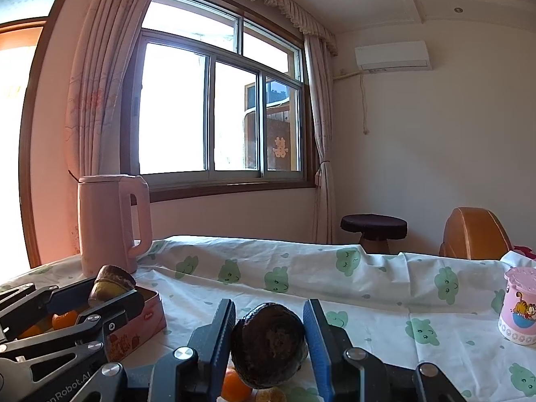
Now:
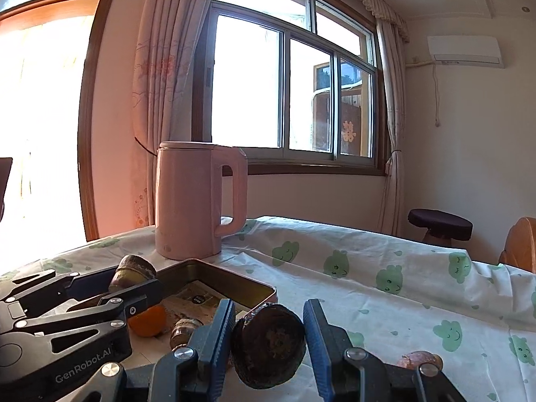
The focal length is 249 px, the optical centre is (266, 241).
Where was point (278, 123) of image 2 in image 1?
[203, 146]
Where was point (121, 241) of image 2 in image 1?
[54, 268]
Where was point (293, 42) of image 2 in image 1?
[218, 65]
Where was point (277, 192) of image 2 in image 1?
[205, 213]
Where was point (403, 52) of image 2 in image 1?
[331, 65]
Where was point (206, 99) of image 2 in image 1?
[133, 129]
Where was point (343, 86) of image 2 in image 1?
[271, 104]
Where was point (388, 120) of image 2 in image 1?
[315, 133]
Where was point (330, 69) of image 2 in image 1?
[256, 89]
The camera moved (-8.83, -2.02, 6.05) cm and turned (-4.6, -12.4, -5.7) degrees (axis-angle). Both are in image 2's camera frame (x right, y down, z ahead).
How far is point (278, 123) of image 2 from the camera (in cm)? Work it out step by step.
In image 1: (203, 146)
Lens distortion: too large to triangulate
Depth by eye ≈ 144.9 cm
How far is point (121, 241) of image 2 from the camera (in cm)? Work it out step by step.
In image 1: (54, 268)
Lens distortion: too large to triangulate
Depth by eye ≈ 45.6 cm
